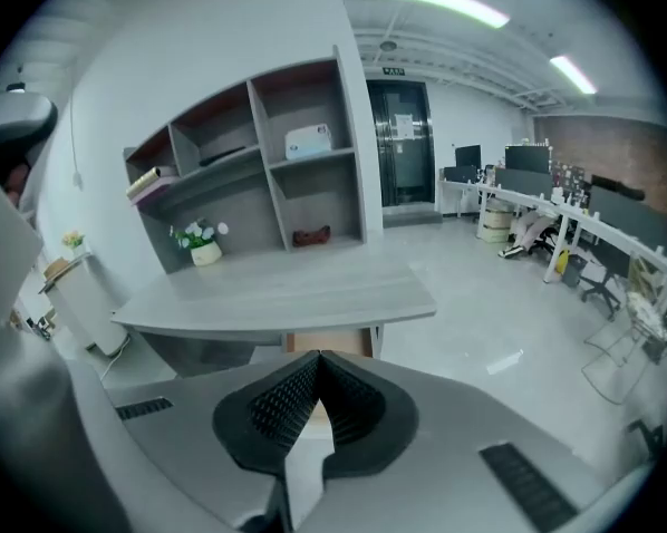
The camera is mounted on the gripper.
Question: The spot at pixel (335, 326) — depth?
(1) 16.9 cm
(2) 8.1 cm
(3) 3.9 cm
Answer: 1

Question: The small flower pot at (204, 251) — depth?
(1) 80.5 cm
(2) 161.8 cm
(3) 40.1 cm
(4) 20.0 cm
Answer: 3

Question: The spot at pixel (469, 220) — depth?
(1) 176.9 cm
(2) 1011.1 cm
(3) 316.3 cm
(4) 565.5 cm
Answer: 1

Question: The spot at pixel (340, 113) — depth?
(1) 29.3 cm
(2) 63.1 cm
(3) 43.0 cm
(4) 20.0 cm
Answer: 1

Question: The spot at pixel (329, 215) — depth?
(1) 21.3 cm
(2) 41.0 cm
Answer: 2

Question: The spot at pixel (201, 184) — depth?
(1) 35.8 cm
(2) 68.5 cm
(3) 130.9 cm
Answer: 1

